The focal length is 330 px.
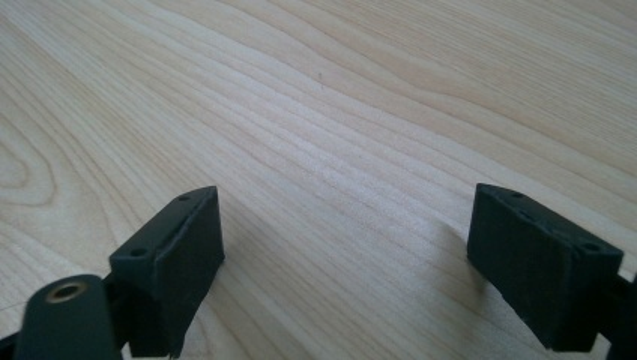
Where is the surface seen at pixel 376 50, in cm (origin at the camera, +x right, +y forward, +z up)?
(2.7, 15.1, 6.1)

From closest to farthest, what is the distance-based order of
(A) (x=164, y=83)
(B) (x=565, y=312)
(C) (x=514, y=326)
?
(B) (x=565, y=312)
(C) (x=514, y=326)
(A) (x=164, y=83)

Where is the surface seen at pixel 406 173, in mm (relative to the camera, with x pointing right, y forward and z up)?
(33, 119, 3)

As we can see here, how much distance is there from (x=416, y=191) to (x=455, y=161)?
0.069 feet

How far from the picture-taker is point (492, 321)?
95 mm

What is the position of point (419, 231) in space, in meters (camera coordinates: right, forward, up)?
(0.034, 0.108, -0.017)

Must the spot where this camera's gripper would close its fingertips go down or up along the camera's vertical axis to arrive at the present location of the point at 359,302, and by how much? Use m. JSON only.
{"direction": "down", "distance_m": 0.028}

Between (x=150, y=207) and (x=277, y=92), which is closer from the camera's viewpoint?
(x=150, y=207)

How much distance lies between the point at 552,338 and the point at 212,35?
0.17 m

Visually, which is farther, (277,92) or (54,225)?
(277,92)

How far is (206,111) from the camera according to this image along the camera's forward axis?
13.3cm

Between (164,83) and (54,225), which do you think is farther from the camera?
(164,83)

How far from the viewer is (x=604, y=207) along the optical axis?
11.3 centimetres

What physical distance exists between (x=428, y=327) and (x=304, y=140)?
7.6 centimetres

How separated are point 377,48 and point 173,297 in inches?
5.27

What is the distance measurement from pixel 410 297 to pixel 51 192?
12.7 cm

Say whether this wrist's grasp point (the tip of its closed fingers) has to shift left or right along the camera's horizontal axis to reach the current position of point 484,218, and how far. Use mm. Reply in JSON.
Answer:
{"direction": "right", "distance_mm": 34}

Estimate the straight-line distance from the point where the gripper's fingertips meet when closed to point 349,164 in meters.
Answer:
0.02

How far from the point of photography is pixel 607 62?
0.15 meters

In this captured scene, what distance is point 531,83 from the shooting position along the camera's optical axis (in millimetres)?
142

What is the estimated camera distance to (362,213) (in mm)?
111

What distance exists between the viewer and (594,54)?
151 millimetres

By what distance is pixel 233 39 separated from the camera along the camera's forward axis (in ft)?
0.51

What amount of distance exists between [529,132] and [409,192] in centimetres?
5.8

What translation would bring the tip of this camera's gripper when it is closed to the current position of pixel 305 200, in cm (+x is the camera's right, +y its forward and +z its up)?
(-1.3, 0.2, 0.1)

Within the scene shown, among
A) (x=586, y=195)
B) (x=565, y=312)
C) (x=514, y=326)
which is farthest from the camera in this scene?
(x=586, y=195)

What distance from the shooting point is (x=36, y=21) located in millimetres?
160
